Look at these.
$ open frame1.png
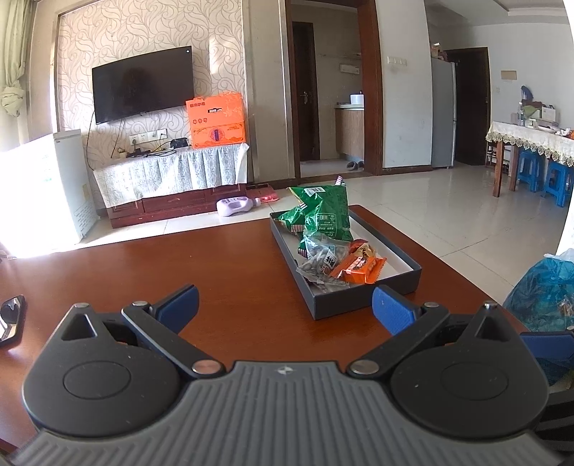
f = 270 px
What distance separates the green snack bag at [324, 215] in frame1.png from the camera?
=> 0.43 metres
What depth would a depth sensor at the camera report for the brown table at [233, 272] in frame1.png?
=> 0.46 metres
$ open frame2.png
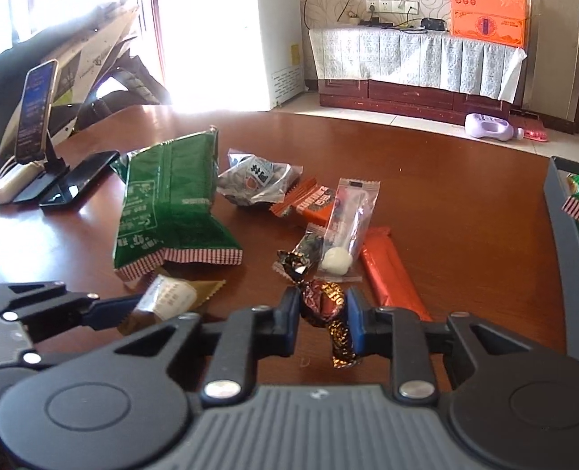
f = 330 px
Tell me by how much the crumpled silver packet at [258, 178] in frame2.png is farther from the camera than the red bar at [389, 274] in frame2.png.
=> 0.10 metres
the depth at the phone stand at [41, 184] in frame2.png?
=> 0.42 metres
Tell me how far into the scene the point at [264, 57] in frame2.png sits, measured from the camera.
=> 1.73 metres
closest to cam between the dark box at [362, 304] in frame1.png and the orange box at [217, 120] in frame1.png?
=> The dark box
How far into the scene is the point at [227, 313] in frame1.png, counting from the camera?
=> 0.36 metres
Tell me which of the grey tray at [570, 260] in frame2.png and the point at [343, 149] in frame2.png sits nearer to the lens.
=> The grey tray at [570, 260] in frame2.png
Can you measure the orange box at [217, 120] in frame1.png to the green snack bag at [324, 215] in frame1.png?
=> 1.65 metres
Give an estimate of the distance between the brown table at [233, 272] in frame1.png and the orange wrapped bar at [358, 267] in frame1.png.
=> 0.22 metres
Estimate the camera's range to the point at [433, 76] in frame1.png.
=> 2.65 metres
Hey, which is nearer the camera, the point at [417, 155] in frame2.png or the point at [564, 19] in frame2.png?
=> The point at [417, 155] in frame2.png
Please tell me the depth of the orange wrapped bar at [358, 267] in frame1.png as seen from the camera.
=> 0.36 metres
